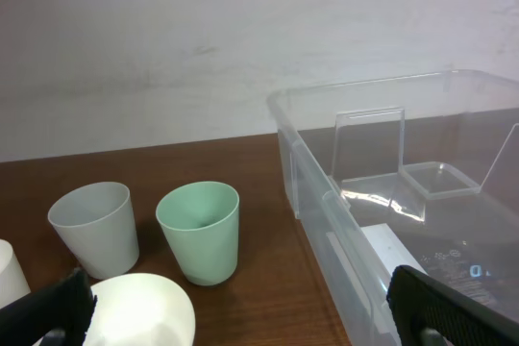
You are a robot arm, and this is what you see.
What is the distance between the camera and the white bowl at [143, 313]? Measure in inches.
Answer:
10.6 in.
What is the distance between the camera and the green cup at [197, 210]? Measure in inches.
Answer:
13.2 in.
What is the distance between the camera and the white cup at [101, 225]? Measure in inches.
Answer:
11.3 in.
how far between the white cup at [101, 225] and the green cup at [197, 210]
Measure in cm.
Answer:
9.6 cm.
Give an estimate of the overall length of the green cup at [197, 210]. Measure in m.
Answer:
0.100 m.
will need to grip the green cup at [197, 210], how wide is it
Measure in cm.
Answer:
6.6 cm.
